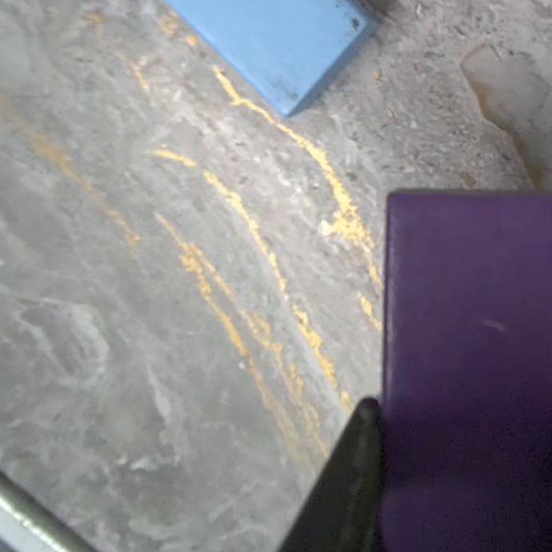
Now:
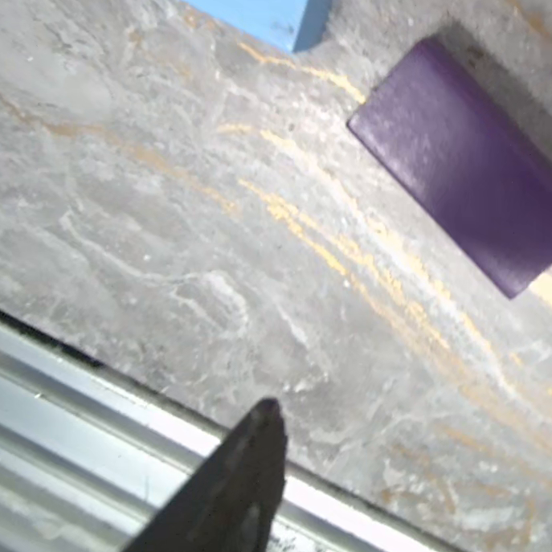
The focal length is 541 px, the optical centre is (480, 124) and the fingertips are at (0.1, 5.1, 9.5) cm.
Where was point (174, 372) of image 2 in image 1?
out of view
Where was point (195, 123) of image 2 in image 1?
[128, 135]
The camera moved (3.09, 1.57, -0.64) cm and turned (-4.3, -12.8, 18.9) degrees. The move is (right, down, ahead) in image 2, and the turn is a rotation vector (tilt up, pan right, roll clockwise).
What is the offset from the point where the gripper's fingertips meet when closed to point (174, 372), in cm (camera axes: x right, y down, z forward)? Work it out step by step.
Same point in image 1: out of view, so can't triangulate
Depth by eye ≈ 18.1 cm
Right of the camera ≈ -10.2 cm
Down from the camera ≈ 7.7 cm
Offset = (right, down, depth) - fingertips = (-10.2, 7.7, 18.1) - (0.1, 5.1, 9.5) = (-10.3, 2.6, 8.6) cm
Would the fingertips close on that exact spot? no
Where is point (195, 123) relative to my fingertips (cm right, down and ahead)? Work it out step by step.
Same point in image 1: (128, 135)
Lens distortion: small
Without the rotation = (128, 135) rotated by (4.3, 12.8, -18.9) degrees = (293, 179)
Shift in x = 293 - 195 = 98 px
Pixels from centre = 293 - 480 = -187 px
Depth = (focal length × move right - pixels from centre × move ahead) / shift = (541 × 3.09 - (-187) × (-0.64)) / 98 = (1671.69 - 119.68) / 98 = 1552.01 / 98 = 15.8 cm
Right of the camera = (x - centre x) × depth / focal length = (195 - 480) × 15.8 / 541 = -8.3 cm
Down from the camera = (y - centre y) × depth / focal length = (123 - 124) × 15.8 / 541 = 0.0 cm
Offset = (right, down, depth) - fingertips = (-8.3, 0.0, 15.8) - (0.1, 5.1, 9.5) = (-8.4, -5.1, 6.3) cm
Would the fingertips close on that exact spot? no
